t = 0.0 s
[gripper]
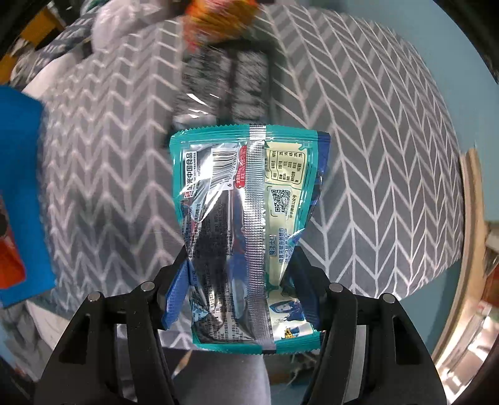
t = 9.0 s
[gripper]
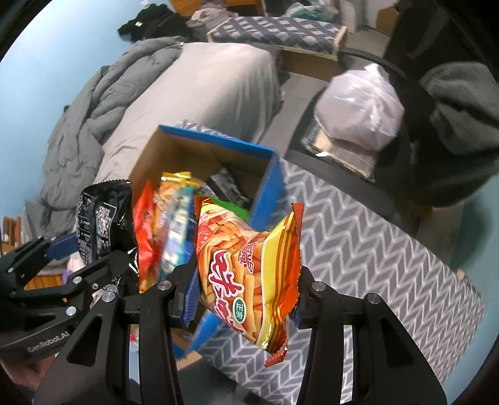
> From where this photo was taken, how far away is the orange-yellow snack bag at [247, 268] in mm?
79 mm
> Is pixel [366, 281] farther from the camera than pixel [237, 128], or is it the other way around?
Pixel [237, 128]
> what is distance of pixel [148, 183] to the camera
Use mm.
301 mm
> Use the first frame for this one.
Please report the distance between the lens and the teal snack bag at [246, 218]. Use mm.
87 mm
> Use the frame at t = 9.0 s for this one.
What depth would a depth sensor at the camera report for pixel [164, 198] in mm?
275 mm
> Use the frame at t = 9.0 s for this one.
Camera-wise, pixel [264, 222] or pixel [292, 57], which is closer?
Pixel [264, 222]
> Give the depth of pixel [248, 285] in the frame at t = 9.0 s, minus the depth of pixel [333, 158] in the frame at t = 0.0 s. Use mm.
-47 mm
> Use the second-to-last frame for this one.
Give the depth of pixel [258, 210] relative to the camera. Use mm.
88 mm
